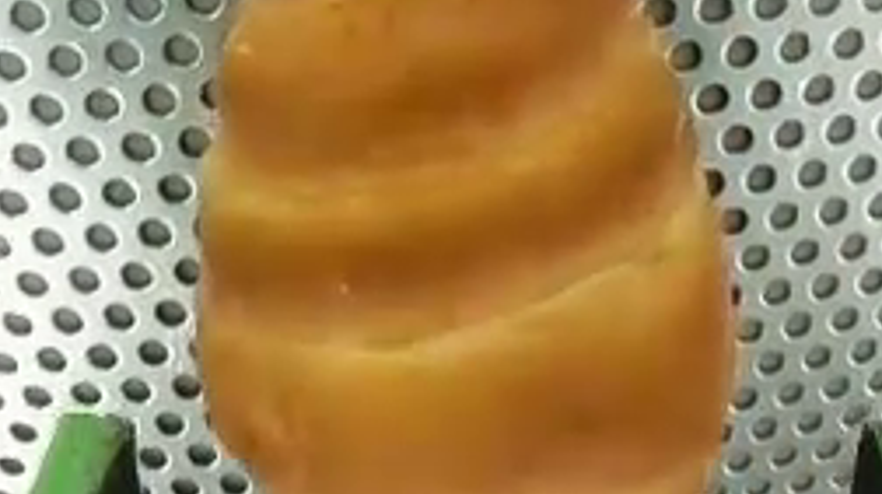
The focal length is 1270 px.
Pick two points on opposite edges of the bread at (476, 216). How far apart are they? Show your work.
Actual span: about 6.3 cm
Opposite edges: (200, 209), (718, 223)
Span in pixels = sqrt((718 - 200)^2 + (223 - 209)^2) = 518 px
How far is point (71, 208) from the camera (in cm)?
17.7
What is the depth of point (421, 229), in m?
0.14
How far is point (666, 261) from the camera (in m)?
0.14
